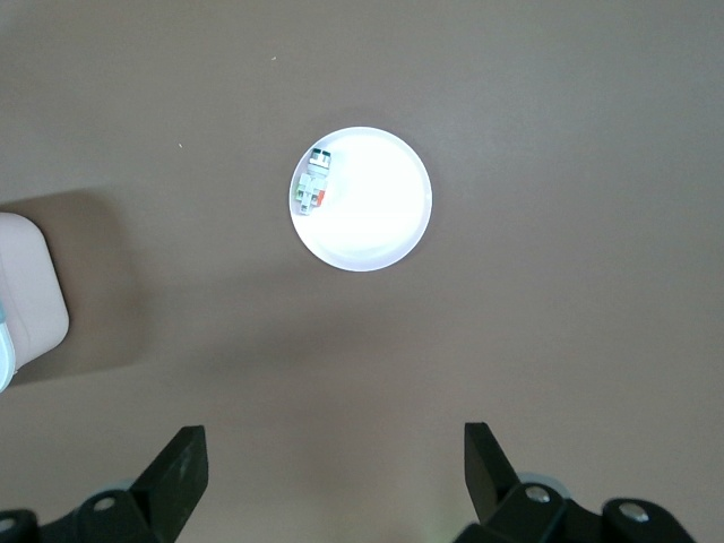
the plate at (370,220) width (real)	7 inches
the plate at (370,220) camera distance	23 inches
